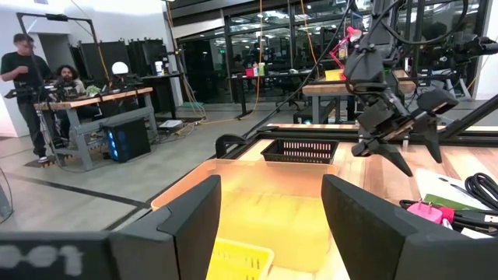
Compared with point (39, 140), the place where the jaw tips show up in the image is lower.
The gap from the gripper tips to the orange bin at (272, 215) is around 33.1 centimetres.
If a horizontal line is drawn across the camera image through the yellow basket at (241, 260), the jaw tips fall above it.
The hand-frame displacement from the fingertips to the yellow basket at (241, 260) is 2.1 centimetres left, 16.6 centimetres down and 12.3 centimetres forward.
